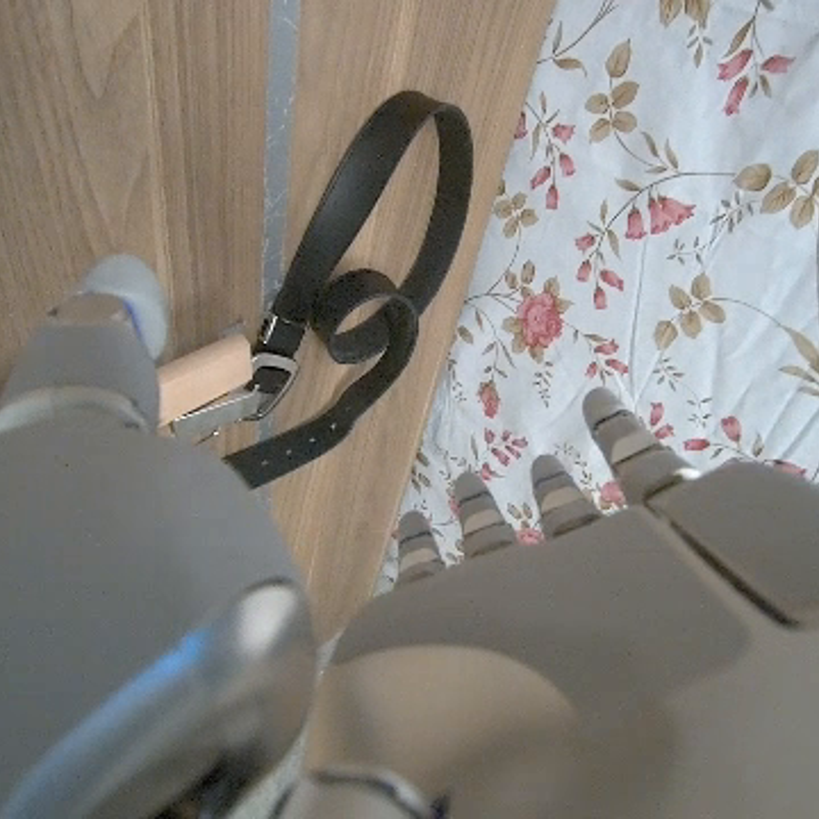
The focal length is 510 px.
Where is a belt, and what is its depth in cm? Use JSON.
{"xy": [321, 296], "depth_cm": 40.7}
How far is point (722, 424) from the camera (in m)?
0.470
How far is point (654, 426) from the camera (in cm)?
51.5
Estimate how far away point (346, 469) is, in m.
0.623
